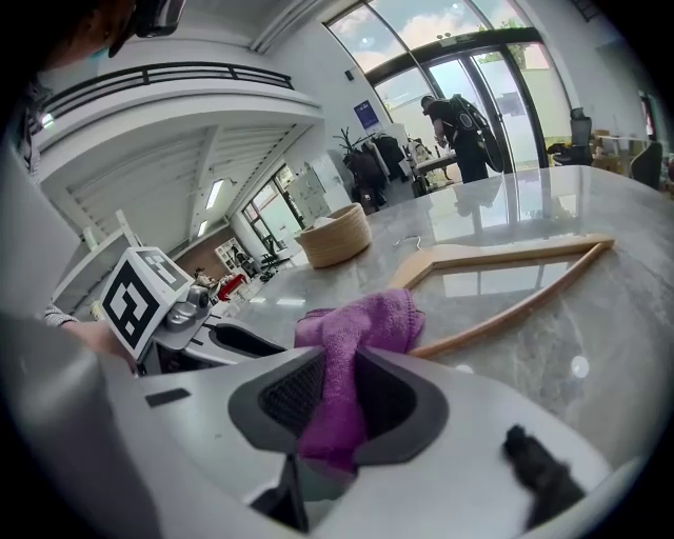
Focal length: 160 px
Taking depth into account, the basket at pixel [335, 237] and the cloth at pixel [353, 338] are 9.6 inches apart.
Taking depth into account, pixel [478, 344] and pixel [233, 151] are 148.3 inches apart.
Taking depth into account, pixel [353, 152] and pixel [263, 255] are 194.1 inches apart.
Taking depth into account, pixel [447, 355] and pixel [244, 180] are 215.3 inches apart.
Ranking the basket at pixel [335, 237] and the cloth at pixel [353, 338] by depth, the farther comes out as the basket.
From the look of it, pixel [353, 152] is 80.1 inches from the camera.
Pixel [336, 375] lies at roughly 3.8 inches from the camera.
Along the camera's viewing axis, pixel [263, 255] is 223.2 inches out.
